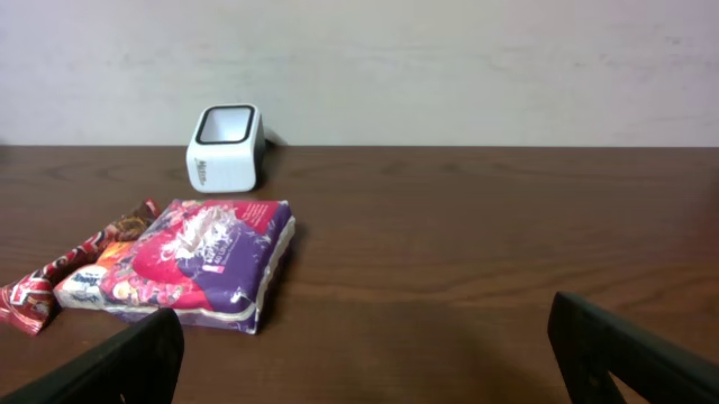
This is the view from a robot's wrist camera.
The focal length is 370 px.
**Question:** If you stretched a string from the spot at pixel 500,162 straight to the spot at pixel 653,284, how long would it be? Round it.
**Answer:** 26 centimetres

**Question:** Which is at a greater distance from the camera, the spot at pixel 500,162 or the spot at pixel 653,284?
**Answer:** the spot at pixel 500,162

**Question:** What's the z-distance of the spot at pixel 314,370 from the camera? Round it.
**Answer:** 27 centimetres

